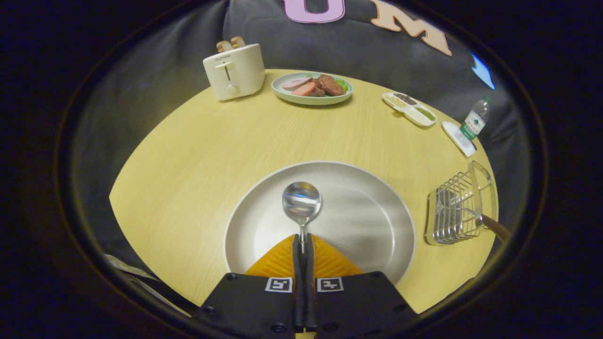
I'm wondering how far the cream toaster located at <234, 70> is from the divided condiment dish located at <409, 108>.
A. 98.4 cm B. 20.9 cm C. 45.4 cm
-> C. 45.4 cm
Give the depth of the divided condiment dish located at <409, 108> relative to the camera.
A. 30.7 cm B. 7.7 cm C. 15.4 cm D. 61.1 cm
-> A. 30.7 cm
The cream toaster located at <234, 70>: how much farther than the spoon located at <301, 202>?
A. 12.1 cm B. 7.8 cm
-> B. 7.8 cm
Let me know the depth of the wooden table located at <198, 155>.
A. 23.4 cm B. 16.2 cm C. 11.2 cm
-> A. 23.4 cm
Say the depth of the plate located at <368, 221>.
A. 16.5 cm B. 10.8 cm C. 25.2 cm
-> A. 16.5 cm
